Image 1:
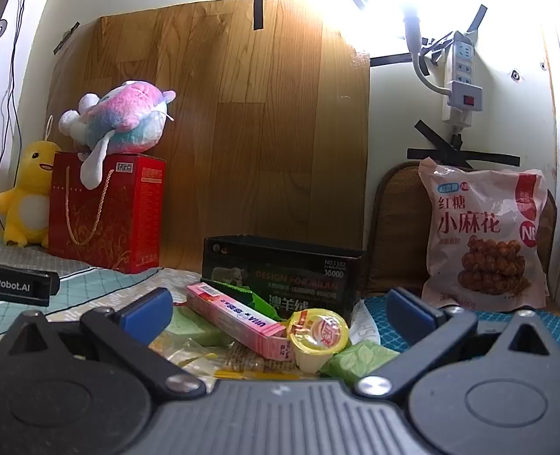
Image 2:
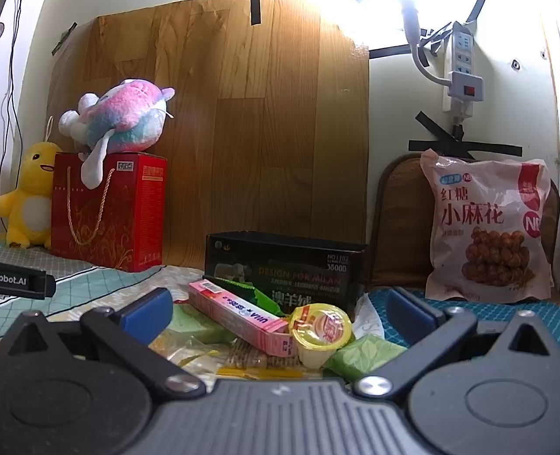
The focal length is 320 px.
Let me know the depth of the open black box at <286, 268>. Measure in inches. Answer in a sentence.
The open black box at <286, 268> sits 14.0 inches from the camera.
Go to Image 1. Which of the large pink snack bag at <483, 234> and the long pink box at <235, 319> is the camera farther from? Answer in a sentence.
Of the large pink snack bag at <483, 234> and the long pink box at <235, 319>, the one with the larger depth is the large pink snack bag.
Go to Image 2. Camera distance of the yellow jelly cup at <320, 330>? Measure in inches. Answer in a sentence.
From the lens, the yellow jelly cup at <320, 330> is about 8.8 inches away.
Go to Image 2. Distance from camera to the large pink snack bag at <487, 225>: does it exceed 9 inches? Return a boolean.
True
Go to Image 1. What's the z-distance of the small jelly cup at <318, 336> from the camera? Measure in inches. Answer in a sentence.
The camera is separated from the small jelly cup at <318, 336> by 8.8 inches.
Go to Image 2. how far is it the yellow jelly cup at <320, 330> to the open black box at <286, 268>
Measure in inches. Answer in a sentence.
A string stretched from the yellow jelly cup at <320, 330> to the open black box at <286, 268> would measure 5.3 inches.
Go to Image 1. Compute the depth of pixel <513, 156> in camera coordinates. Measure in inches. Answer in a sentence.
The distance between the camera and pixel <513, 156> comes out to 17.3 inches.
